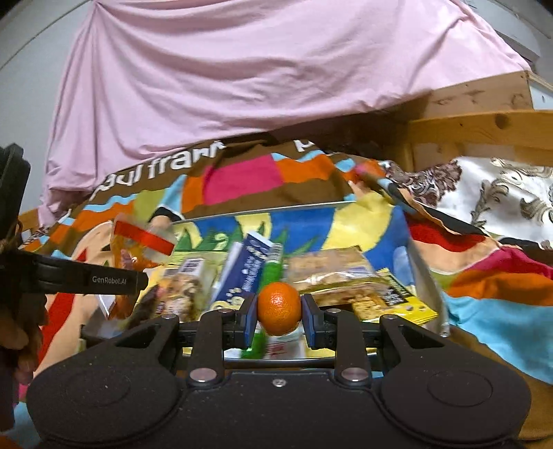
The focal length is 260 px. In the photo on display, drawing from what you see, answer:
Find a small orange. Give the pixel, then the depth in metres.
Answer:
[279, 306], 0.128 metres

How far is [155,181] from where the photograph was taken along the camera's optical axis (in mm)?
497

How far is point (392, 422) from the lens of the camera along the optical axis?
39 mm

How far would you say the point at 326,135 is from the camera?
68.3cm

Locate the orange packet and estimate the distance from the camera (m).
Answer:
(138, 242), 0.214 m

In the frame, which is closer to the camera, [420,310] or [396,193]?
[420,310]

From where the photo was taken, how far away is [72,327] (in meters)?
0.239

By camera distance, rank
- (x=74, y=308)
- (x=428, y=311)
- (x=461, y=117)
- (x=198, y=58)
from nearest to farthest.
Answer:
(x=428, y=311) < (x=74, y=308) < (x=461, y=117) < (x=198, y=58)

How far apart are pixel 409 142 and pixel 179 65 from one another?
0.647m

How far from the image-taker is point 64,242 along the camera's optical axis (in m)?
0.370

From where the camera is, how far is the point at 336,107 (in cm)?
50.5

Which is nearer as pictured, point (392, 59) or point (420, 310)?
point (420, 310)

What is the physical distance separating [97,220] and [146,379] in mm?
504

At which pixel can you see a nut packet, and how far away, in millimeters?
(180, 294), 247 millimeters

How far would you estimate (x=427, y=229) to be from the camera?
10.44 inches

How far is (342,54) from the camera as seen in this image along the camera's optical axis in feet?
1.495

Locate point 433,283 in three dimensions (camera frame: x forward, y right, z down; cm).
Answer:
(17.8, 12.2, 3.6)

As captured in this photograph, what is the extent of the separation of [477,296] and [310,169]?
0.357 metres

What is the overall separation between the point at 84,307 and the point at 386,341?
35.4 cm

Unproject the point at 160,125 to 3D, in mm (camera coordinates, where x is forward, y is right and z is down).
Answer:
(602, -324, -306)
